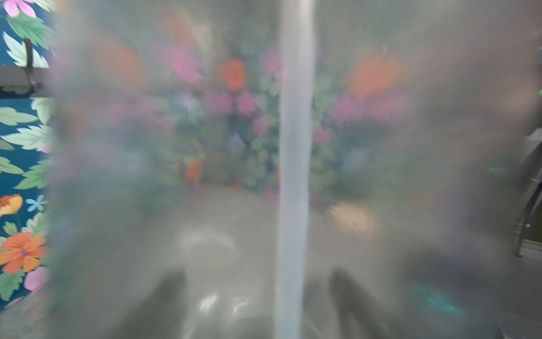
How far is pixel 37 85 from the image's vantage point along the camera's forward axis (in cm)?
40.2

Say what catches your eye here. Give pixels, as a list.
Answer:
- bottle (146, 175)

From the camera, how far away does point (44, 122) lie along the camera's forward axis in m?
0.440

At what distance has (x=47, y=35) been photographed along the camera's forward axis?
407 millimetres
